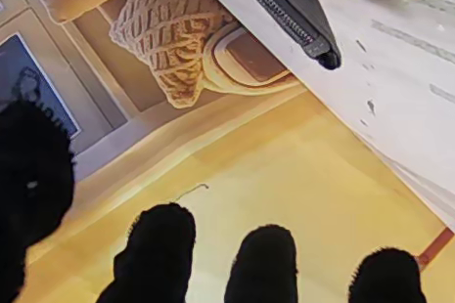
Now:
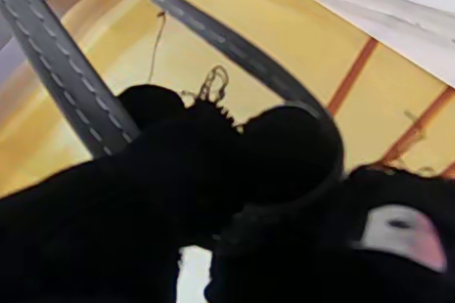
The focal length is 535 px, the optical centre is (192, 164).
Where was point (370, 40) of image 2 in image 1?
[446, 230]
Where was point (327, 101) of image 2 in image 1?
hidden
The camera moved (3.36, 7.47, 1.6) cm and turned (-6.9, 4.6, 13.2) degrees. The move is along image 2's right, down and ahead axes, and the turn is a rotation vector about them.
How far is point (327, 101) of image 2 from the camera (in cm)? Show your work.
Match in image 1: hidden, so can't triangulate
Estimated depth ≈ 53.6 cm
